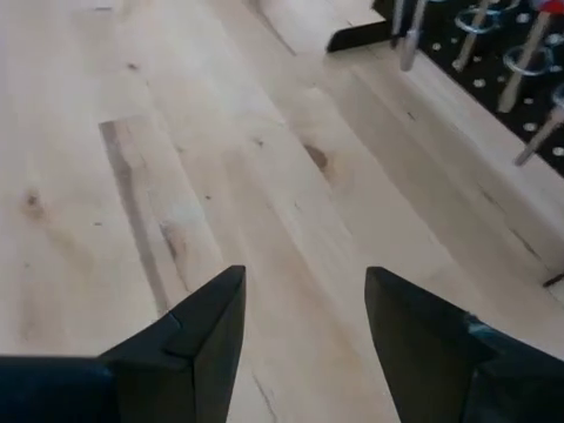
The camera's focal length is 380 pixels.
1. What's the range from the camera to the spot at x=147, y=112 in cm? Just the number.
28.2
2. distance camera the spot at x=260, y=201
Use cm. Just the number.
24.8
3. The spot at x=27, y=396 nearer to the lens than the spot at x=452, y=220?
yep
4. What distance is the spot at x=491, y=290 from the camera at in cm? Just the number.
23.0
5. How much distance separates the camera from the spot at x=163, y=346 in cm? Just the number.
6.0
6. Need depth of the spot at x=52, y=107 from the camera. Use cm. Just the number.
27.4
